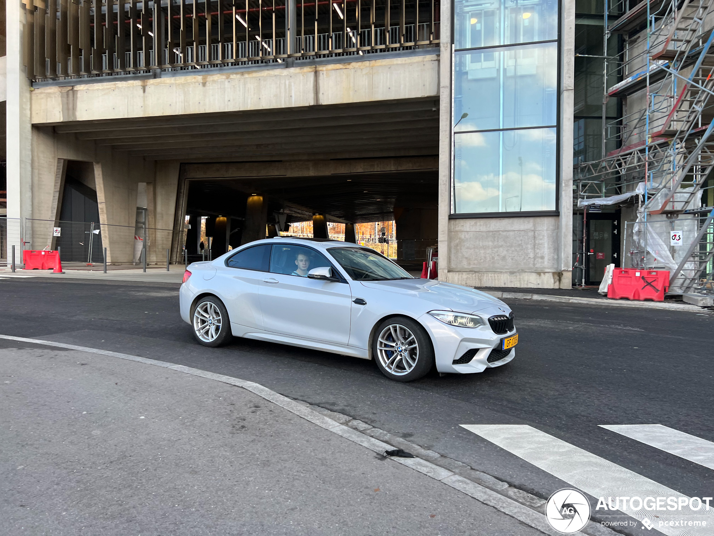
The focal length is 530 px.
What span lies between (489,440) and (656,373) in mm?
3108

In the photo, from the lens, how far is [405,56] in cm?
1998

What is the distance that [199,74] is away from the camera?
869 inches

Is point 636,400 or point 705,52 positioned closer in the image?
point 636,400

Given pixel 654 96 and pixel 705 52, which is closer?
pixel 705 52

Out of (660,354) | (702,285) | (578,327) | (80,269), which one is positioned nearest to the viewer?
(660,354)

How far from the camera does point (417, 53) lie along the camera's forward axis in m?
19.9

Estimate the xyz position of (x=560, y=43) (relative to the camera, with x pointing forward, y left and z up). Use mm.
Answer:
(16281, -6268, 6914)

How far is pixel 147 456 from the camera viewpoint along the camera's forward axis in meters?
3.38

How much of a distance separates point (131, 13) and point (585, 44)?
19599 mm

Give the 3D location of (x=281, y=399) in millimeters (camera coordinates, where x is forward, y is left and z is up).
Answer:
(4504, 642, -1125)

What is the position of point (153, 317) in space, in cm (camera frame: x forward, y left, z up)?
(916, 353, -86)

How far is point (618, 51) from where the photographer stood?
782 inches

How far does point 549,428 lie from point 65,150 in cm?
2789

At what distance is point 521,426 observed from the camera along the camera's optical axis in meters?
4.08

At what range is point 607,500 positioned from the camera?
292 centimetres

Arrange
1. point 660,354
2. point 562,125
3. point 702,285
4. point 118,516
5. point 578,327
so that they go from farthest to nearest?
point 562,125 > point 702,285 > point 578,327 > point 660,354 > point 118,516

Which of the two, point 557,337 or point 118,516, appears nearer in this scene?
point 118,516

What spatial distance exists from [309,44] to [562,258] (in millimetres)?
14243

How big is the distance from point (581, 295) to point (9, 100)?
25.0 meters

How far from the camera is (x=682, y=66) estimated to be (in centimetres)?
1609

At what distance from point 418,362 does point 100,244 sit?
23689 mm

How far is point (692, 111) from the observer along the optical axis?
1446 cm
